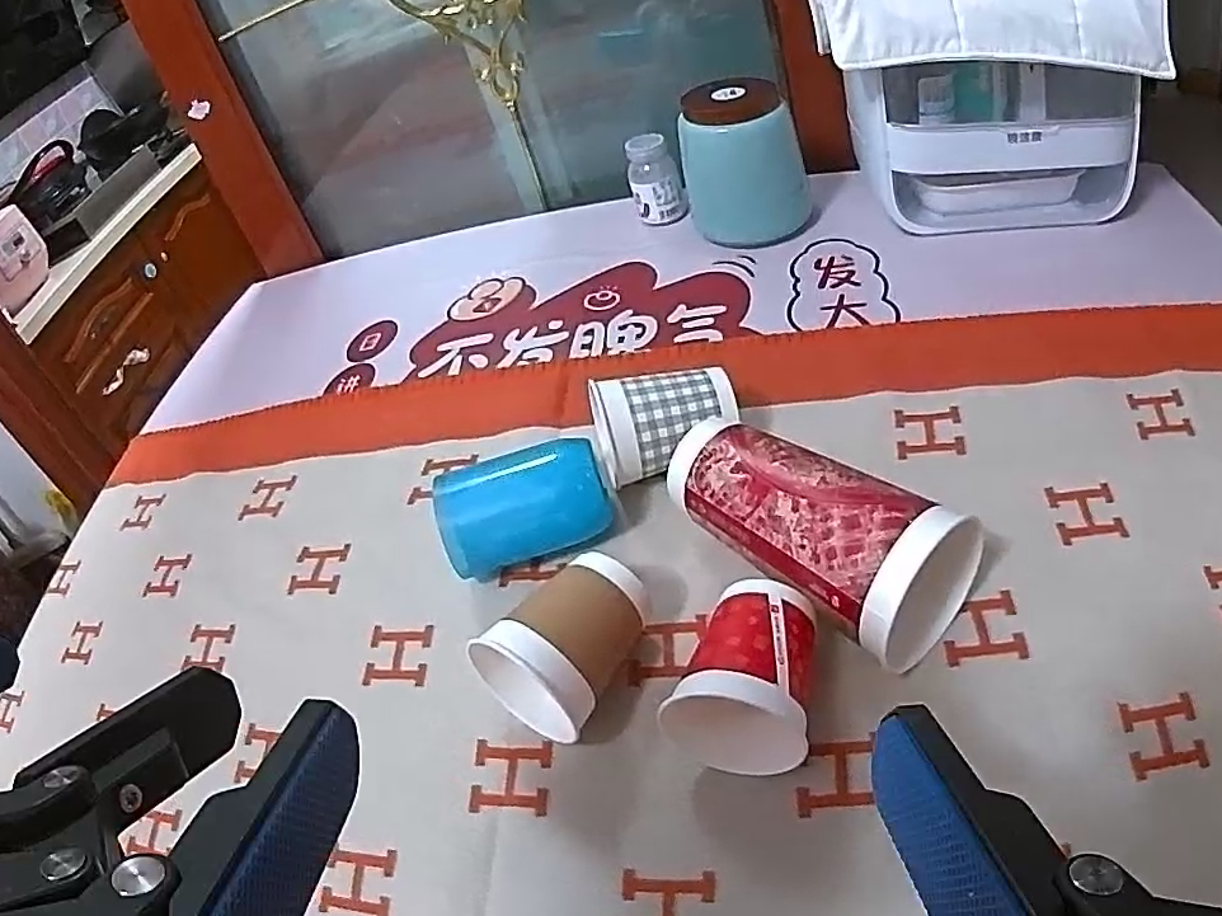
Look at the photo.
distance from the tall red patterned cup seen at (866, 546) to the white appliance seen at (993, 31) (centimeters)? Format: JSON -> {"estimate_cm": 43.1}
distance from the blue cup seen at (534, 501) to the brown paper cup seen at (549, 656) (centimeters)? Format: JSON -> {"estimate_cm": 12.1}
Work out whether the blue cup seen at (534, 501) or the small red cup seen at (739, 701) is the more distant one. Format: JSON -> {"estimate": "blue cup"}
Looking at the blue cup seen at (534, 501), how wide is it (centimeters)? Format: JSON -> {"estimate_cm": 6.9}
how long the small red cup seen at (739, 701) is (centimeters)? Format: JSON -> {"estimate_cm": 9.8}
Can I get the width of the brown paper cup seen at (549, 656) (centimeters)? Format: JSON -> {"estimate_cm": 6.1}
